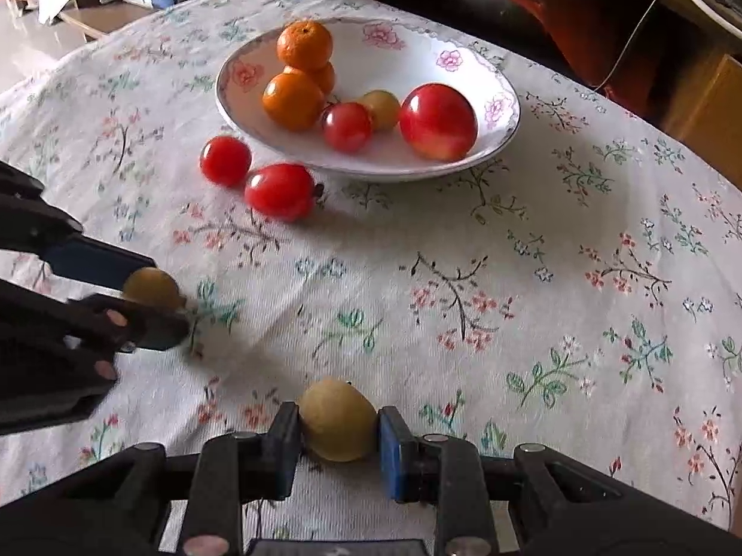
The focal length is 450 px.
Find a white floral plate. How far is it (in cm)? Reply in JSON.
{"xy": [393, 57], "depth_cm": 27.8}
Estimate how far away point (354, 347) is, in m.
0.18
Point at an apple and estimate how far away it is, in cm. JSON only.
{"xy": [437, 119], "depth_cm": 20.3}
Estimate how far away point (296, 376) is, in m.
0.18
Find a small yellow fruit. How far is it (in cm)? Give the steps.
Position in the image: (337, 416)
Edges: (331, 378), (347, 461)
Span in pixels = sqrt((347 - 331)**2 + (461 - 378)**2) = 85 px
Physical span ~ 2.6 cm
Depth = focal length * physical span / span in pixels = 450 * 2.6 / 85 = 13.8 cm
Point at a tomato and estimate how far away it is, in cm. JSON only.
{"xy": [347, 122], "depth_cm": 21.6}
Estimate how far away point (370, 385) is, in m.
0.17
